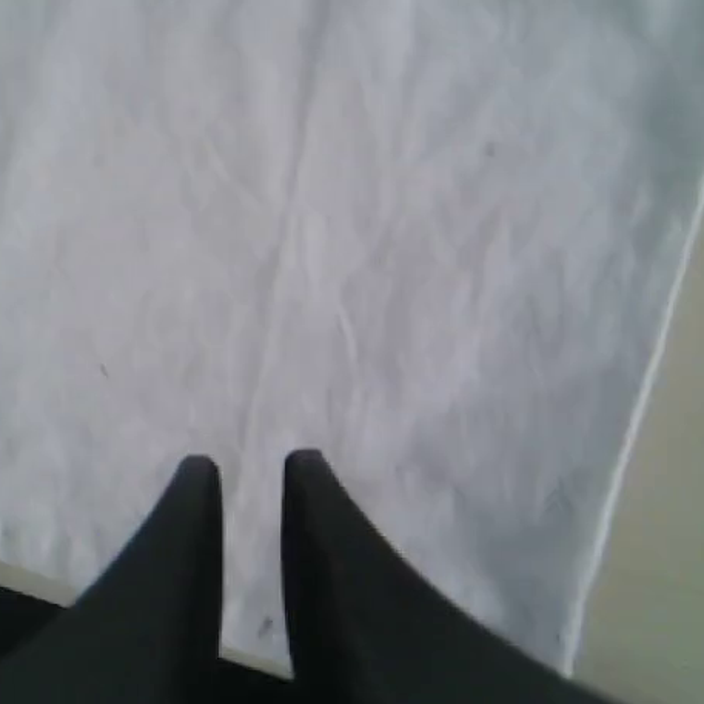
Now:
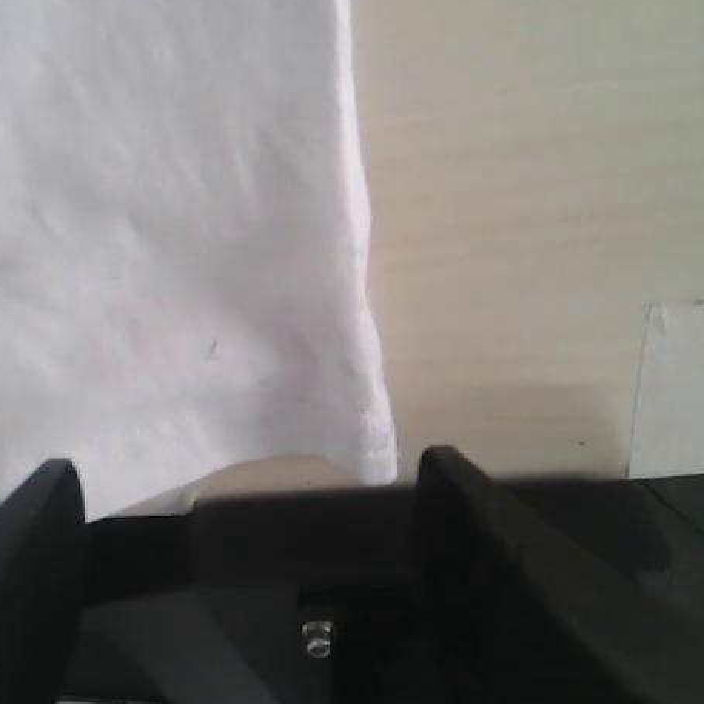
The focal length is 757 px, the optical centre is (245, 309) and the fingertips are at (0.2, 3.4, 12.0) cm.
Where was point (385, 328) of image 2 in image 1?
[584, 624]
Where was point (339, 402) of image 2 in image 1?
[539, 655]
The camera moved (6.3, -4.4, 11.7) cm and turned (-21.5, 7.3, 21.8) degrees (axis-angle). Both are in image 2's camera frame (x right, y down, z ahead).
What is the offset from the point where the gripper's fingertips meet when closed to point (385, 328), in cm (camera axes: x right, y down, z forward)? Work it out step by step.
In image 1: (584, 624)
Lens distortion: small
Corrected for the turn = (584, 624) rotated by (21.5, -7.3, -21.8) degrees = (494, 208)
Parallax in y = 208 − 328 = -120 px
Pixels from centre = 208 − 309 = -101 px
Depth = (focal length × move down − pixels from centre × move ahead) ÷ parallax = (757 × (-4.4) − (-101) × 11.7) ÷ (-120) = (-3330.8 − (-1181.7)) ÷ (-120) = -2149.1 ÷ (-120) = 17.9 cm
Right of the camera = (x − centre x) × depth ÷ focal length = (385 − 245) × 17.9 ÷ 757 = 3.3 cm
Down from the camera = (y − centre y) × depth ÷ focal length = (328 − 309) × 17.9 ÷ 757 = 0.4 cm
Offset = (right, down, depth) − fingertips = (3.3, 0.4, 17.9) − (0.2, 3.4, 12.0) = (3.1, -3.0, 5.9) cm
Between the fingers? no
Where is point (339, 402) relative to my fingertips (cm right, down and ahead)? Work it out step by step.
In image 1: (539, 655)
Lens distortion: small
Corrected for the turn = (539, 655) rotated by (21.5, -7.3, -21.8) degrees = (463, 249)
Parallax in y = 249 − 402 = -153 px
Pixels from centre = 249 − 309 = -60 px
Depth = (focal length × move down − pixels from centre × move ahead) ÷ parallax = (757 × (-4.4) − (-60) × 11.7) ÷ (-153) = (-3330.8 − (-702)) ÷ (-153) = -2628.8 ÷ (-153) = 17.2 cm
Right of the camera = (x − centre x) × depth ÷ focal length = (339 − 245) × 17.2 ÷ 757 = 2.1 cm
Down from the camera = (y − centre y) × depth ÷ focal length = (402 − 309) × 17.2 ÷ 757 = 2.1 cm
Offset = (right, down, depth) − fingertips = (2.1, 2.1, 17.2) − (0.2, 3.4, 12.0) = (1.9, -1.3, 5.2) cm
Between the fingers? no
